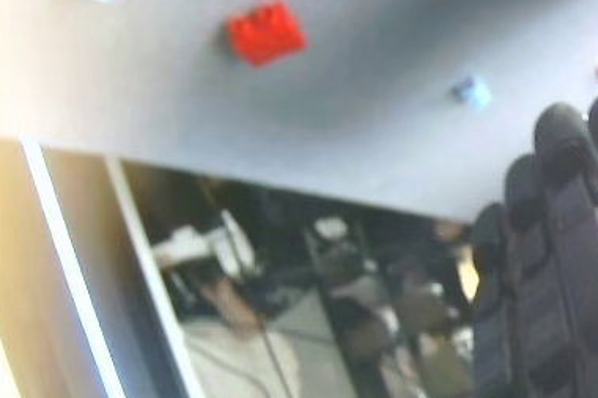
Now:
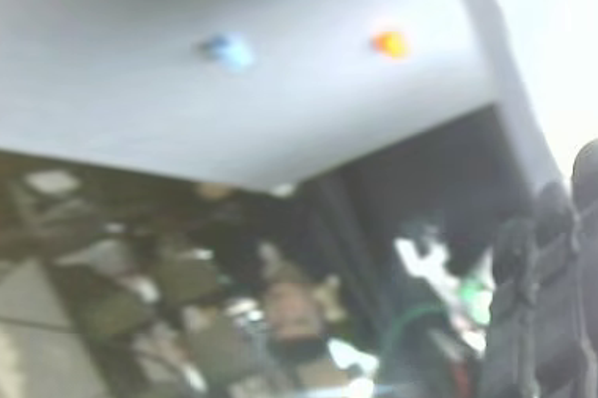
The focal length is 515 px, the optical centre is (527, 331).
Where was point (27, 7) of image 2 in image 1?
[325, 63]
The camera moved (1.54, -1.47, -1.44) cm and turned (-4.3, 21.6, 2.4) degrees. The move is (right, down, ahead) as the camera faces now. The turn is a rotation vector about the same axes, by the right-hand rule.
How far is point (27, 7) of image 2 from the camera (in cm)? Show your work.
In image 1: (325, 63)
Lens distortion: too large to triangulate
Depth by eye ≈ 25.0 cm
